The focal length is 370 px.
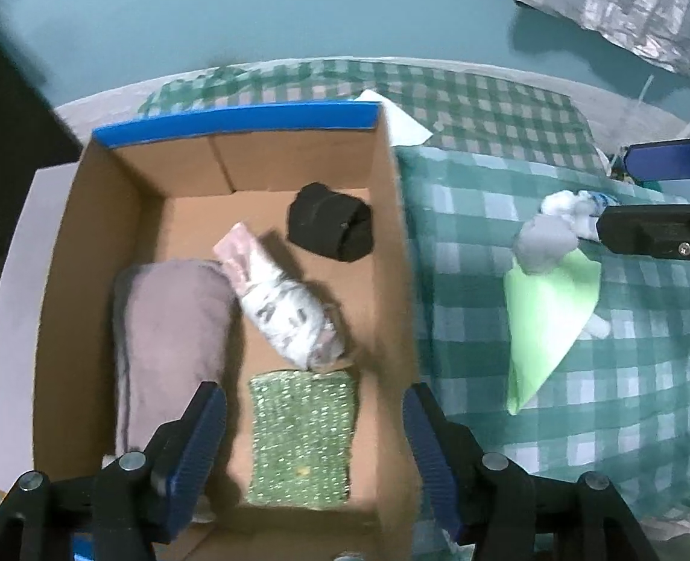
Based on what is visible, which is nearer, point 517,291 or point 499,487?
point 499,487

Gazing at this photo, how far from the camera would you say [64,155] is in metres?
0.82

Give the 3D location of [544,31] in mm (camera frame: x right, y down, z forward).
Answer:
(504, -608, 655)

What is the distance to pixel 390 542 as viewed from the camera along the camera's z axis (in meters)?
0.19

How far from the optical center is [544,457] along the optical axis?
0.873 feet

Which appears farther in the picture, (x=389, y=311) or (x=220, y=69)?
(x=220, y=69)

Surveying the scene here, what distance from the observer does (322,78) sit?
0.79 metres

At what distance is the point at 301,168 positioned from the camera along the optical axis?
30.1 centimetres

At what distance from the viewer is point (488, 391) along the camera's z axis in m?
0.28

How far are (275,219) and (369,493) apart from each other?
0.805ft

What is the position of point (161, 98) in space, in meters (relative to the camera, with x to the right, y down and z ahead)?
(-0.446, -0.461, 0.762)

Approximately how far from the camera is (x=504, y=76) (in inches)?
32.14

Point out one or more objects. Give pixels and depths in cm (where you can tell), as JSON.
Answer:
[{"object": "rolled white patterned cloth", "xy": [284, 308], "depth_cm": 24.5}, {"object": "light green cloth", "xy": [549, 320], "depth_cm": 29.6}, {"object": "green checked cloth", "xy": [645, 399]}, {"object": "open cardboard box", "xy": [91, 272], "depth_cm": 23.7}, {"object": "folded grey garment", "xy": [170, 332], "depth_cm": 25.2}, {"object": "black rolled sock", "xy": [329, 221], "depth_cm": 26.9}]

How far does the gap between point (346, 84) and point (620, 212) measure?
0.81m

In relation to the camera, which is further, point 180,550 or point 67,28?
point 67,28

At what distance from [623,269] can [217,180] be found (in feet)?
1.42

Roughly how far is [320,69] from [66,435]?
0.87 metres

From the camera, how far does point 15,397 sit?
0.25m
